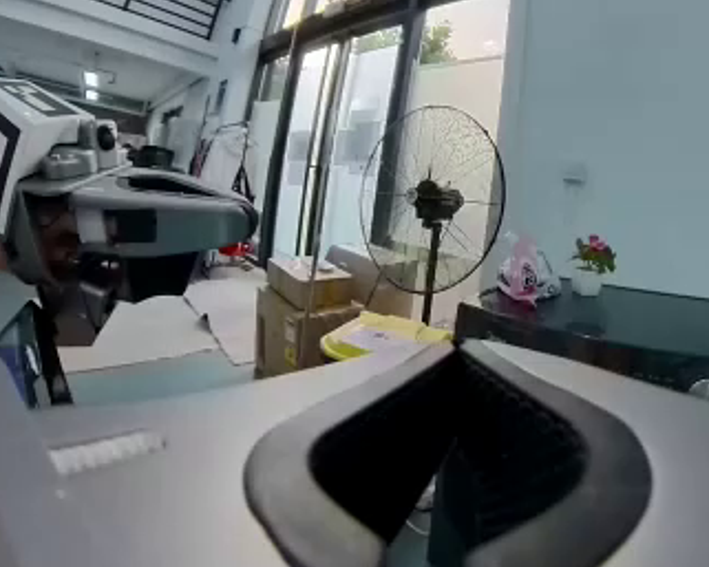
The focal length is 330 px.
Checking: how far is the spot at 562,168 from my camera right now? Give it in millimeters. 1068 millimeters.
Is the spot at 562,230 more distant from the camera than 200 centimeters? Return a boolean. False
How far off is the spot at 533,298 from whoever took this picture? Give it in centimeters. 65.1 centimeters.
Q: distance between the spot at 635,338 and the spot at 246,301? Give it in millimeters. 2675 millimeters.
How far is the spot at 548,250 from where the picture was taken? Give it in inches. 46.3 inches.
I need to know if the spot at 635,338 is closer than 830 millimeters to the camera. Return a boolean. True
